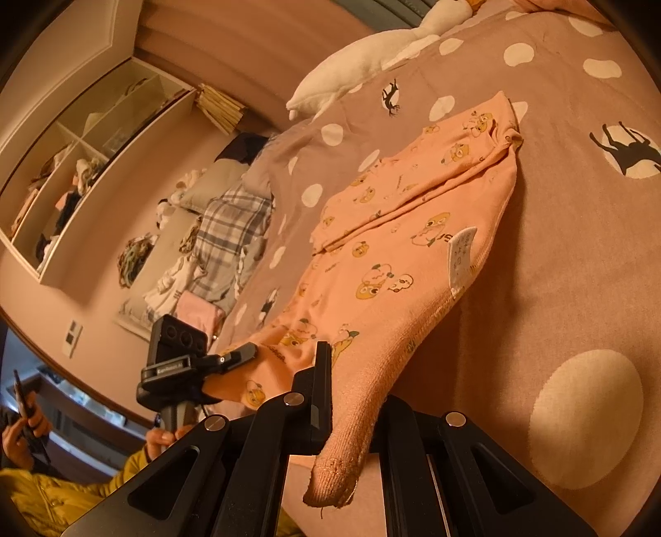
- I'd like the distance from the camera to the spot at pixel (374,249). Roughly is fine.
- 29cm
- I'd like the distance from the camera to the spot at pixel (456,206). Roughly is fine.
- 21cm
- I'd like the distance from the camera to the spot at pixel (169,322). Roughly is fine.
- 29cm
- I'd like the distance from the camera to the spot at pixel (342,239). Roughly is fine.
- 37cm
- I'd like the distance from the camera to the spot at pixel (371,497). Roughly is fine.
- 12cm
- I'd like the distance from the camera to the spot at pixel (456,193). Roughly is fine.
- 22cm
